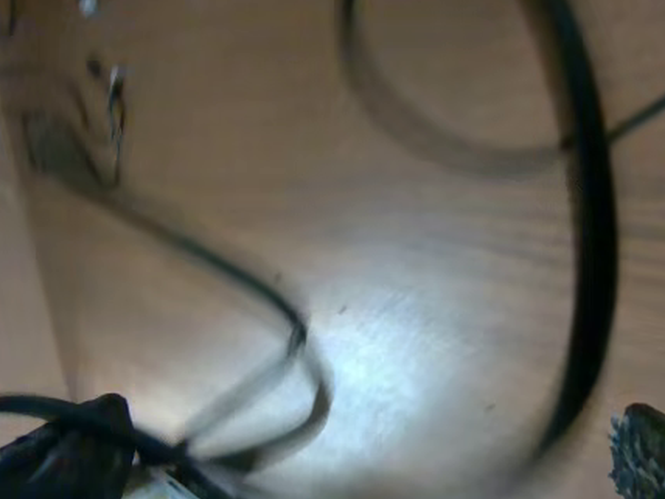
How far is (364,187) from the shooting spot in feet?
1.057

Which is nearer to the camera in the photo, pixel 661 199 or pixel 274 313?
pixel 661 199

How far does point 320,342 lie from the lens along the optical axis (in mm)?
391

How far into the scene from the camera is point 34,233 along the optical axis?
2.626 feet

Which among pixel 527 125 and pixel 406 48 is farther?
pixel 406 48

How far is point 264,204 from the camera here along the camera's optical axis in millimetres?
397

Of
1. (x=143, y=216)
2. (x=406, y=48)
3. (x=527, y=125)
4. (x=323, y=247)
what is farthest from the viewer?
(x=143, y=216)

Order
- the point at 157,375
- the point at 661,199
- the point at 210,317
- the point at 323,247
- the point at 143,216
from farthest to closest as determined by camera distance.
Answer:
the point at 157,375
the point at 143,216
the point at 210,317
the point at 323,247
the point at 661,199

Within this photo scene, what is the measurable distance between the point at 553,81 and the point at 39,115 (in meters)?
0.662

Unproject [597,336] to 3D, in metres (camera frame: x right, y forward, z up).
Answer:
(0.131, 0.239, -0.043)

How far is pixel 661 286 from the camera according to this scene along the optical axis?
213mm

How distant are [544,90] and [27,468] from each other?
0.236 metres

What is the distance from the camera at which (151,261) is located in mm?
555

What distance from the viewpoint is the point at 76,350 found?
801mm

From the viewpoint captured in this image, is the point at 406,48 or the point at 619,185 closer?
the point at 619,185

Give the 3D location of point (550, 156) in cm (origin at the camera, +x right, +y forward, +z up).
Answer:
(10.6, 23.4, 4.5)

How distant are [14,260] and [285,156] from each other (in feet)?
2.070

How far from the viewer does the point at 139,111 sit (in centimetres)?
49.8

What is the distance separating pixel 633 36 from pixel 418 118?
115 millimetres

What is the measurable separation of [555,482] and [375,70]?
10.19 inches

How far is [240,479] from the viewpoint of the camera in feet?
1.767

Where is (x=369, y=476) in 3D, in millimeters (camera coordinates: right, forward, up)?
(29, 390, -175)

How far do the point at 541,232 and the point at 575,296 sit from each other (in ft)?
0.118
